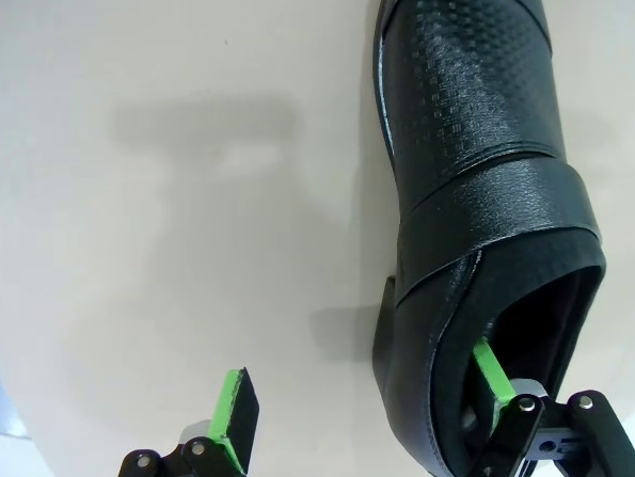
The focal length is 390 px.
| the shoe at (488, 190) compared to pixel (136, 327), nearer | the shoe at (488, 190) |
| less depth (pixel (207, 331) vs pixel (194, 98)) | pixel (194, 98) |
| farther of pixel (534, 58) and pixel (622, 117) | pixel (622, 117) |
